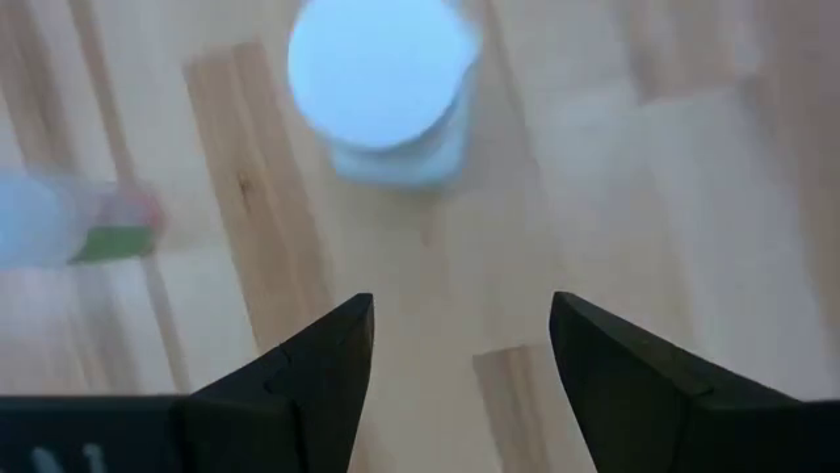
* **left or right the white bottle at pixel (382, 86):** left
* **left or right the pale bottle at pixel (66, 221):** left
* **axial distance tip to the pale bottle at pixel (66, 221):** 42 millimetres
